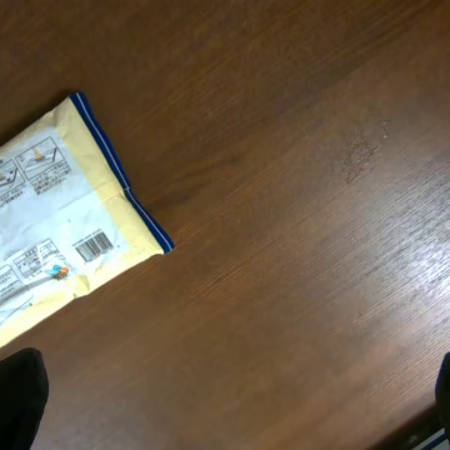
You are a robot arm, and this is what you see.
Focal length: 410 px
For the fingertips to be even with the barcode, the arm must advance 20 centimeters.
